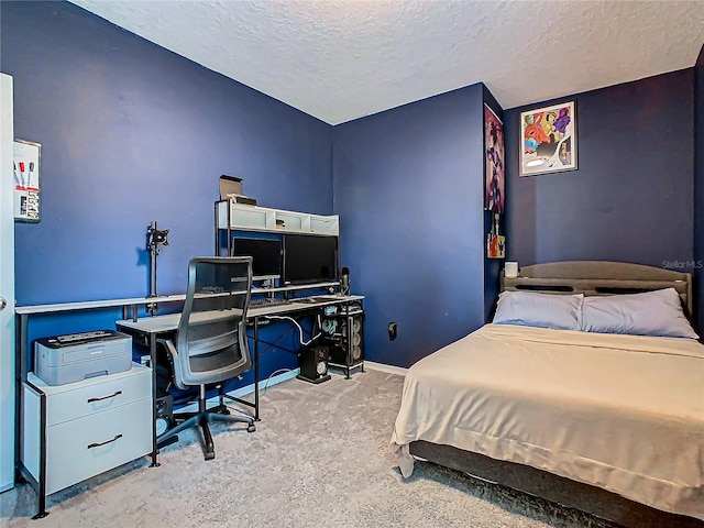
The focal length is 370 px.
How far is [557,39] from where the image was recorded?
259 cm

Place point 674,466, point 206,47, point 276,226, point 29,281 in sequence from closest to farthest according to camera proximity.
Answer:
point 674,466 < point 29,281 < point 206,47 < point 276,226

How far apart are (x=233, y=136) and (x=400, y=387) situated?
265 cm

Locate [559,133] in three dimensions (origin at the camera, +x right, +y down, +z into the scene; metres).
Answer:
(1.98, -1.24, 3.55)

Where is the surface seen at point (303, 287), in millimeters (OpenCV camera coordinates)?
(-474, 229, 3607)

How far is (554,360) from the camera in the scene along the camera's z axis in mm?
2096

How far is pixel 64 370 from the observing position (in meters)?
1.82

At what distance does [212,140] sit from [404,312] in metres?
2.38

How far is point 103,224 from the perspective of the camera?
2.38 metres

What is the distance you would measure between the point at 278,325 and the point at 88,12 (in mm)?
2680

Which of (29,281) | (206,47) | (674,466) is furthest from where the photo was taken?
(206,47)

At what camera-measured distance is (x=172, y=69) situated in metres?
2.78

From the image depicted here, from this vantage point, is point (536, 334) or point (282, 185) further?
point (282, 185)

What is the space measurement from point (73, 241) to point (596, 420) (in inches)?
113

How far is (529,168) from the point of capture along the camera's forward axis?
12.2 ft

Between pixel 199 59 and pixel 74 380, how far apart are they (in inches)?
94.5

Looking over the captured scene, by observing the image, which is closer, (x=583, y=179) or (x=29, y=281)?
(x=29, y=281)

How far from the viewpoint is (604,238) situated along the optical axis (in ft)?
11.0

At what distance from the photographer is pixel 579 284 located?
11.1 ft

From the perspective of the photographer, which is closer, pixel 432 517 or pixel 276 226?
pixel 432 517

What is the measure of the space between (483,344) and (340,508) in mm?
1326

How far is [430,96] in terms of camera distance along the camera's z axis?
357 cm

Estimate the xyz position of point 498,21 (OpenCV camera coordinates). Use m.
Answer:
(0.95, -1.57, 2.41)
